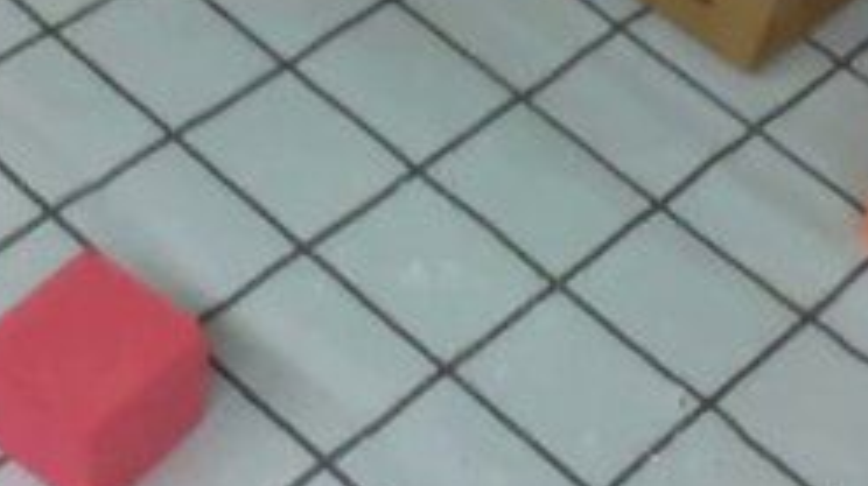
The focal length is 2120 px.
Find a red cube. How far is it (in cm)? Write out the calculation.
Location: (89, 379)
Edges: (12, 458), (168, 302)
Size in the image = sqrt((168 - 12)^2 + (458 - 302)^2) = 221 px
Real size: about 4.9 cm
Distance = focal length * real size / size in the image = 2120 * 4.9 / 221 = 47.0 cm
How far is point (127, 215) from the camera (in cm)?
51.1
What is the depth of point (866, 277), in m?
0.525
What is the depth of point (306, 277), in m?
0.506
